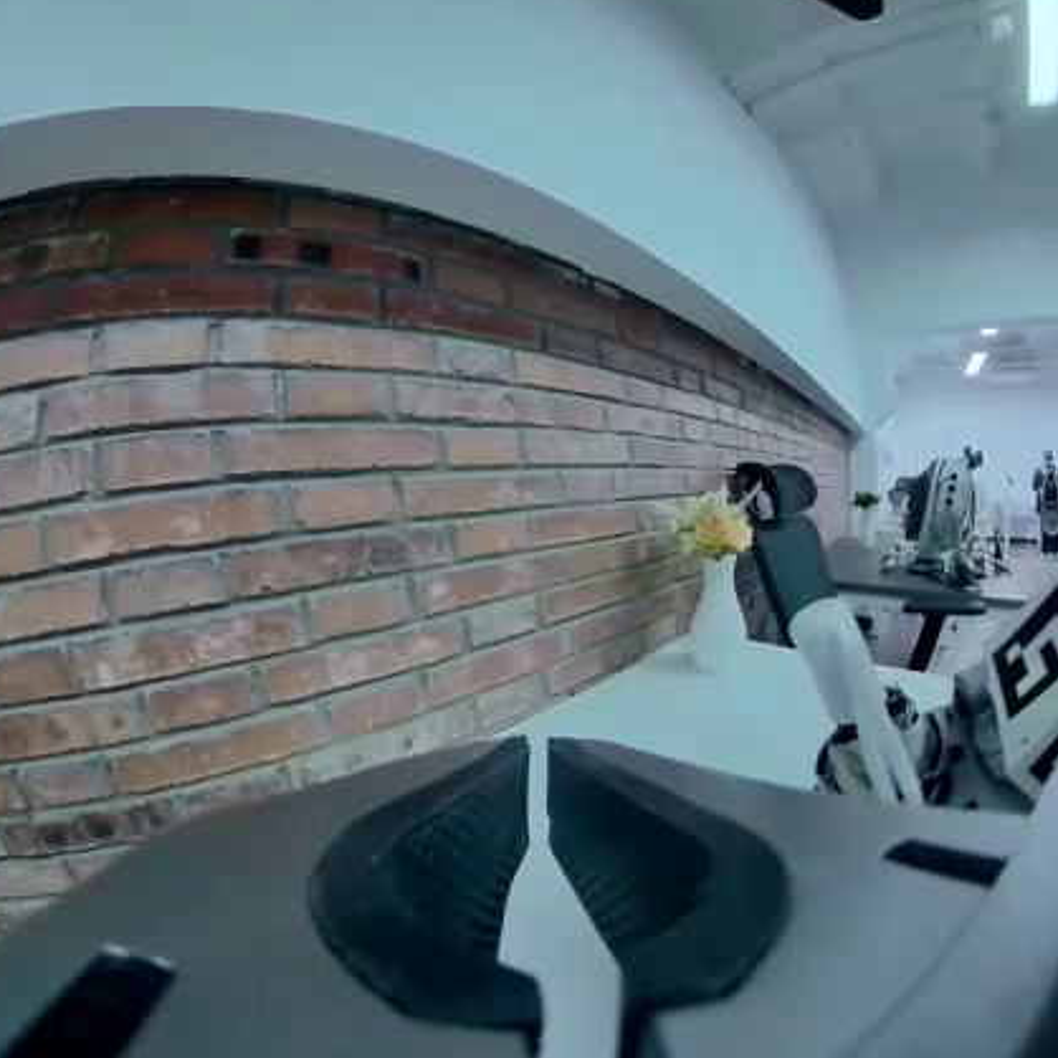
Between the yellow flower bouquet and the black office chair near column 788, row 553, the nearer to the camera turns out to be the yellow flower bouquet.
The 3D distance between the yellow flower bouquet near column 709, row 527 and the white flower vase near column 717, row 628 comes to 18 cm.
